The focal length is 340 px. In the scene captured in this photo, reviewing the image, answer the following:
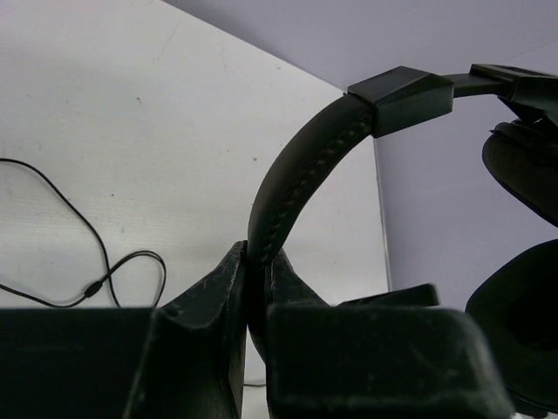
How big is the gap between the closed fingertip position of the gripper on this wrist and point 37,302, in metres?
0.330

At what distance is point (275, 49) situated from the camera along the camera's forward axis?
25.71 inches

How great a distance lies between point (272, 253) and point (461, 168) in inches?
30.83

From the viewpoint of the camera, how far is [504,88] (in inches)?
4.43

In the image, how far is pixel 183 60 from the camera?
52.1cm

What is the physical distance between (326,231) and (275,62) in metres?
0.347

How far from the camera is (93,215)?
407 mm

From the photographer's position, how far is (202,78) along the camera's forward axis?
0.540 m

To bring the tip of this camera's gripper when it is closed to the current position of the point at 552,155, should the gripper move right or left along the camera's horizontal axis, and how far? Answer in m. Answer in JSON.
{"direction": "right", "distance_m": 0.101}

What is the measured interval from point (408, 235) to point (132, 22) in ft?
2.388

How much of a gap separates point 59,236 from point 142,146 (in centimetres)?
15.4

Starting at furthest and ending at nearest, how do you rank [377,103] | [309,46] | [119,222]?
[309,46]
[119,222]
[377,103]

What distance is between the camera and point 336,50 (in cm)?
66.7

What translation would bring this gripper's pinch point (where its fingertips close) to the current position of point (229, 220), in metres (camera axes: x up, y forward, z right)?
(0.005, 0.389, -0.062)

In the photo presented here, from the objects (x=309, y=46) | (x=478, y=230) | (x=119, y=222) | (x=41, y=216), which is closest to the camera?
(x=41, y=216)

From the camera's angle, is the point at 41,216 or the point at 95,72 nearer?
the point at 41,216

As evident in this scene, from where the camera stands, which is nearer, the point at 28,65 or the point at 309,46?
the point at 28,65

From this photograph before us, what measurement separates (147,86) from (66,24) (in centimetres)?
11.3

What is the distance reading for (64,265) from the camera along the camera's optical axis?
0.380m

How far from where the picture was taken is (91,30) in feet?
1.423

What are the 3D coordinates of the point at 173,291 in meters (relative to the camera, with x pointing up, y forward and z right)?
(-0.106, 0.461, -0.134)

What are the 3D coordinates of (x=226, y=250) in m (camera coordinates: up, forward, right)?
(-0.057, 0.527, -0.071)

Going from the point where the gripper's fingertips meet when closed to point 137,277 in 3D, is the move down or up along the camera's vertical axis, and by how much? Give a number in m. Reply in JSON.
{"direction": "down", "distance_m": 0.065}

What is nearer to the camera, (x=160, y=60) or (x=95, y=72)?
(x=95, y=72)

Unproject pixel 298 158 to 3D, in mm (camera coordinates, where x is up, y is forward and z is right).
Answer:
(18, 113, 9)

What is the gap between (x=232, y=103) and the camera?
1.884 ft

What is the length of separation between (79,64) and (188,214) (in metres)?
0.232
